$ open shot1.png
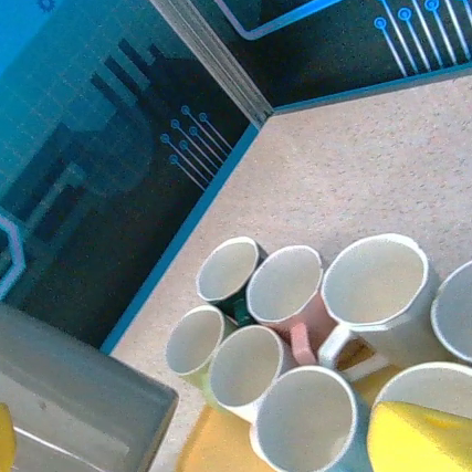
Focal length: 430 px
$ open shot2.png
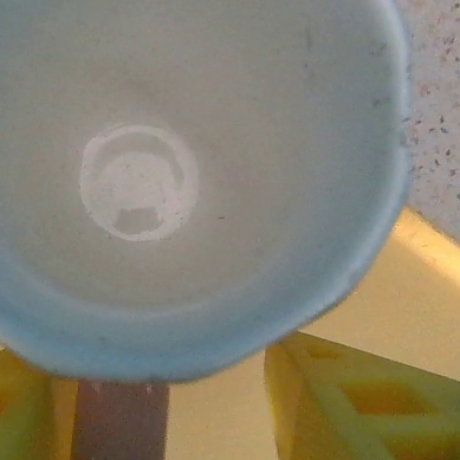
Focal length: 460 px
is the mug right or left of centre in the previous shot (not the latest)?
right

